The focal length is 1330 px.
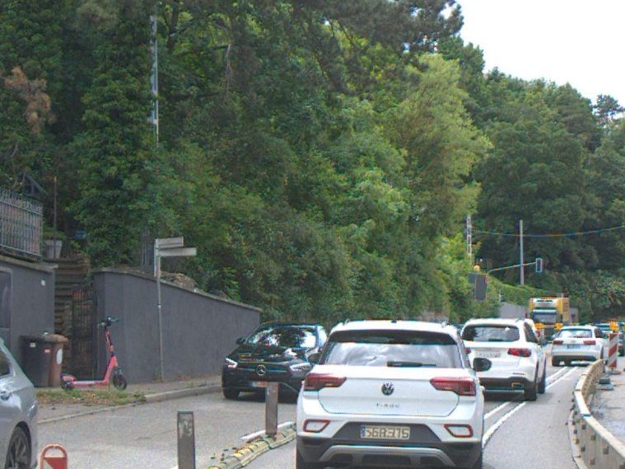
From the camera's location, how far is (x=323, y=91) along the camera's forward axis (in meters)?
36.7

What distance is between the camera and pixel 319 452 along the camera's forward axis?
11.6 m

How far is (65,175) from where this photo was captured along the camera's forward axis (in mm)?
36214

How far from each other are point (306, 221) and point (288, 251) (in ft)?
7.55

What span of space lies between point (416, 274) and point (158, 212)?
37.4 metres

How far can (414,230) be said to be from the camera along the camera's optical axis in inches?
2551

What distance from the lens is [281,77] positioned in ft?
131

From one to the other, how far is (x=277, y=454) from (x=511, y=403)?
12.2 metres

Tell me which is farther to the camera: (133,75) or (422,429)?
(133,75)

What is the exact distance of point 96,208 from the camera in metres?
29.0

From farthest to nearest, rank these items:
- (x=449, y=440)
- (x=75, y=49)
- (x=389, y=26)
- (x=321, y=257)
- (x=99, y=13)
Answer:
(x=321, y=257)
(x=75, y=49)
(x=389, y=26)
(x=99, y=13)
(x=449, y=440)

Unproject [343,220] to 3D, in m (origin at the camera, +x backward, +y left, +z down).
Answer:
(-50.58, -1.18, -0.50)

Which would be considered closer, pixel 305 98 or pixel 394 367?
pixel 394 367

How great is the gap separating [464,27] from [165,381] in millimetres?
11330

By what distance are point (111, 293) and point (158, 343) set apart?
2.02 m

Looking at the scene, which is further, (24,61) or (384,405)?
(24,61)

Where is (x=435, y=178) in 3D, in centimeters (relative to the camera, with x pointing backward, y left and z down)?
(-6614, -605, -264)

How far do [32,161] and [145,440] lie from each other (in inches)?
605

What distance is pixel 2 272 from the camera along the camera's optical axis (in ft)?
77.5

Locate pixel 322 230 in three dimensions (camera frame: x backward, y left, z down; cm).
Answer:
(-4246, -31, -11)

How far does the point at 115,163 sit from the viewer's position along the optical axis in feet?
93.9

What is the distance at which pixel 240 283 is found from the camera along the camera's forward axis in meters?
36.1

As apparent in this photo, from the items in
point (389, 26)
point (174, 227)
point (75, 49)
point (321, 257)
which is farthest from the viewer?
point (321, 257)
